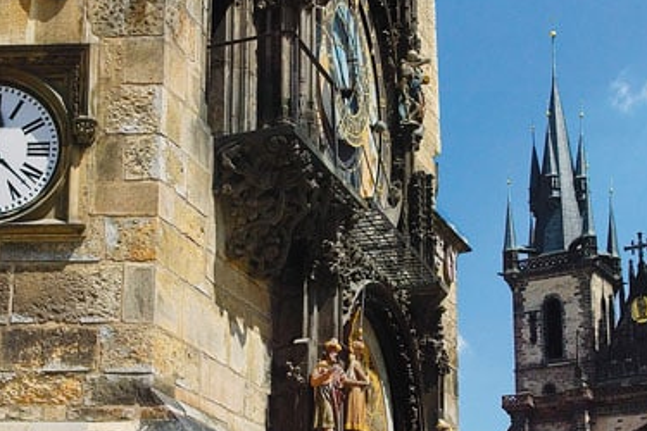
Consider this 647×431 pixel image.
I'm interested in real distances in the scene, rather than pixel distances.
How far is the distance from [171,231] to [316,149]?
116cm

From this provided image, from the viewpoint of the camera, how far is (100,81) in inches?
305

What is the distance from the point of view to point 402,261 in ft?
34.4

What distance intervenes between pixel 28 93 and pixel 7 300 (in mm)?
1029

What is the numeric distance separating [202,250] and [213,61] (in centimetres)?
117

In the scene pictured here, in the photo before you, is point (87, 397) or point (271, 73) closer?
point (87, 397)

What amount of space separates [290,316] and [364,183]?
5.98ft

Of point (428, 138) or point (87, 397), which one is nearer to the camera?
point (87, 397)

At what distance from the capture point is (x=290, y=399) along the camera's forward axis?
8.83m

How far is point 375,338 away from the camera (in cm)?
1066

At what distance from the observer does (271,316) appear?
9002 mm

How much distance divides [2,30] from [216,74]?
1298mm

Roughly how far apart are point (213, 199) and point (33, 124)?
1.08 metres

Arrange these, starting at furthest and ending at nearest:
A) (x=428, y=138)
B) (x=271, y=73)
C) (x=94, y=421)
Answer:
(x=428, y=138) → (x=271, y=73) → (x=94, y=421)

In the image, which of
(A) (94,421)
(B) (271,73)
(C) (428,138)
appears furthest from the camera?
(C) (428,138)

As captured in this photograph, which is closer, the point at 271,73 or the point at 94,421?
the point at 94,421

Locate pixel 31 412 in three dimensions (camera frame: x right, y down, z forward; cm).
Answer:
(-134, 91, 730)

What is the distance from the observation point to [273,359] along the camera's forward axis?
895 centimetres

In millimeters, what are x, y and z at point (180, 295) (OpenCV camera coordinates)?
(-701, 393, 7785)

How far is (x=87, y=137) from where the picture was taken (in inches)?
299

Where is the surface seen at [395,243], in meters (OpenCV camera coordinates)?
(0.47, 0.18, 10.17)

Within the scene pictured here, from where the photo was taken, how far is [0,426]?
7225 millimetres

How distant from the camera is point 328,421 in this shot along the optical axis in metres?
8.71
